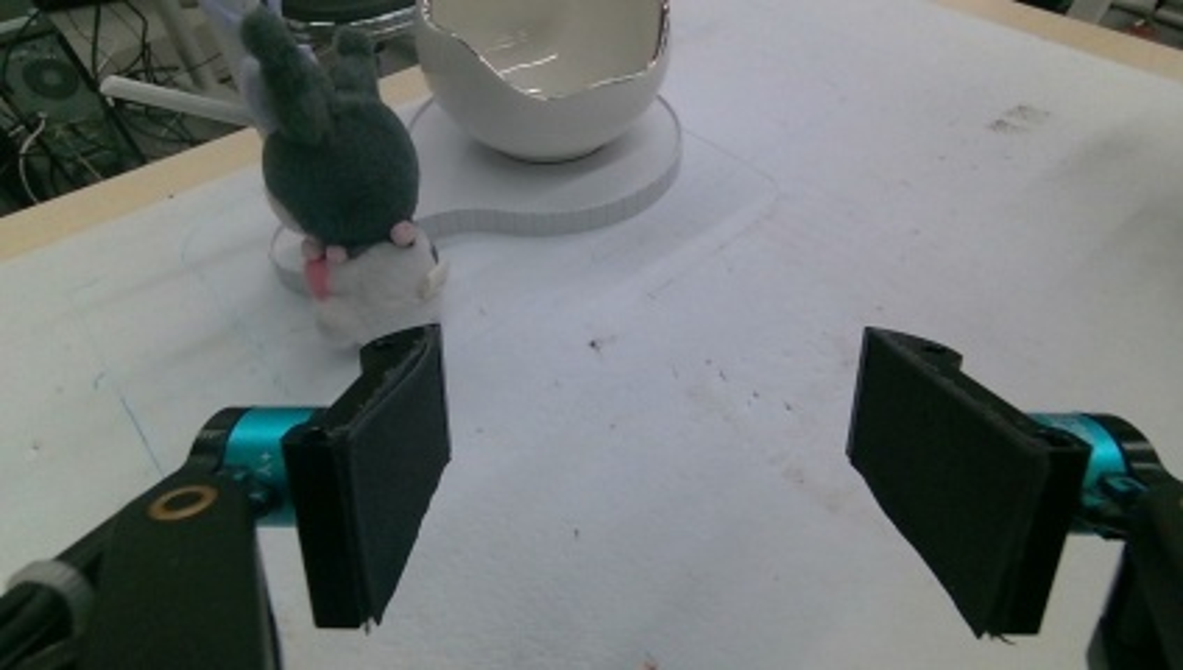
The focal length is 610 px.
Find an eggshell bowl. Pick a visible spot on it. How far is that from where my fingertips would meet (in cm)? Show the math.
Where the fingertips would meet: at (643, 375), depth ≈ 11.4 cm
Eggshell bowl: at (545, 71), depth ≈ 36.2 cm
Ahead = object depth - fingertip depth = 36.2 - 11.4 = 24.8 cm
Right of the fingertips ≈ -3.7 cm
Down from the fingertips ≈ -16.6 cm
Straight-line distance = √(ahead² + right² + down²) = √(24.8² + (-3.7)² + (-16.6)²) = 30.1 cm
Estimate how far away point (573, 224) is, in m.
0.321
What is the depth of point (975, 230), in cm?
33.1
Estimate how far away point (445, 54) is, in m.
0.293
